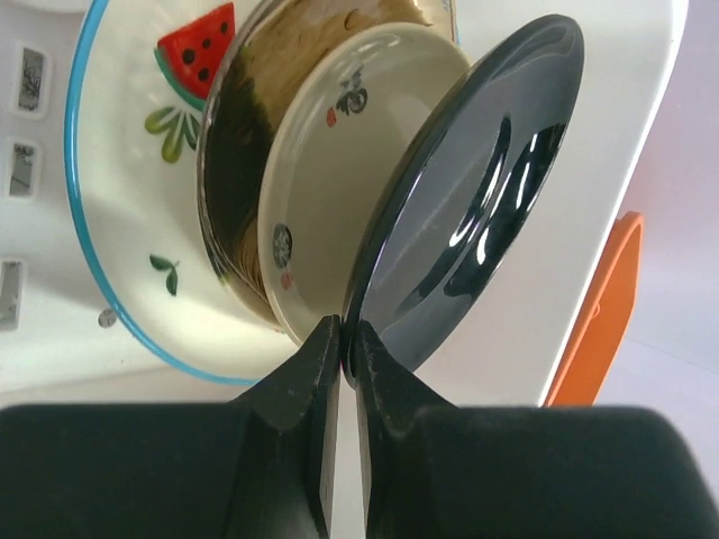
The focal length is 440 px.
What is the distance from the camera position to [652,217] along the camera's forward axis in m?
0.499

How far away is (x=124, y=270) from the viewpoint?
0.141 metres

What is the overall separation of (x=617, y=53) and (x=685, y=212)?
30.3 centimetres

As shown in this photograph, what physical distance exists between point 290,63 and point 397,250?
7.4 cm

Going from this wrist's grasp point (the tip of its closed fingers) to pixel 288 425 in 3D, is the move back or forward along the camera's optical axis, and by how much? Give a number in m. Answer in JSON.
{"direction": "back", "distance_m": 0.088}

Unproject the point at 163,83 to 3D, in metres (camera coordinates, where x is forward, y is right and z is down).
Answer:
(0.136, -0.058, -0.059)

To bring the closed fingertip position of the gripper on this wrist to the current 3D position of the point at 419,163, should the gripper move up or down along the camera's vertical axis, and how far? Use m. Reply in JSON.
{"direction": "up", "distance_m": 0.046}

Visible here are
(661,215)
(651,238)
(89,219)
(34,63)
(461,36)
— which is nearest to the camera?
(89,219)

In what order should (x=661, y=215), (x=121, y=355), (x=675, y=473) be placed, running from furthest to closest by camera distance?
(x=661, y=215)
(x=121, y=355)
(x=675, y=473)

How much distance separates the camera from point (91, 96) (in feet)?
0.391

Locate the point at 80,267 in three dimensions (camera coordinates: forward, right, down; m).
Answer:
(0.184, -0.114, -0.002)

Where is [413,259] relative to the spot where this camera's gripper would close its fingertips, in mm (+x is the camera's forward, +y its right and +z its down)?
(22, 26, -23)

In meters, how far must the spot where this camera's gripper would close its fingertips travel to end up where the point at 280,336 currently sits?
0.074

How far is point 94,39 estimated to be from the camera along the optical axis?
115 mm

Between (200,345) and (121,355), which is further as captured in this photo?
(121,355)

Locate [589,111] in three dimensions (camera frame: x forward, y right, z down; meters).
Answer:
(0.266, 0.146, -0.099)

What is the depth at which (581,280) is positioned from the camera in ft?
0.910

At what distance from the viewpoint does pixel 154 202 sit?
14.6 cm

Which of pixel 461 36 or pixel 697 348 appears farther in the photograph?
pixel 697 348

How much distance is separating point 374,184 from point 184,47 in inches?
3.24

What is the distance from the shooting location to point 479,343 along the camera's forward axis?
313mm

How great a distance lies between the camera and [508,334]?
0.302m

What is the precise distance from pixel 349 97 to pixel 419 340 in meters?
0.111

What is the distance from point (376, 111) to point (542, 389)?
22.1 cm

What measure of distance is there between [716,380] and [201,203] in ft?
3.500

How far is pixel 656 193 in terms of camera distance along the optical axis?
1.509ft

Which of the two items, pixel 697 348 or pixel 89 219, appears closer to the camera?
pixel 89 219
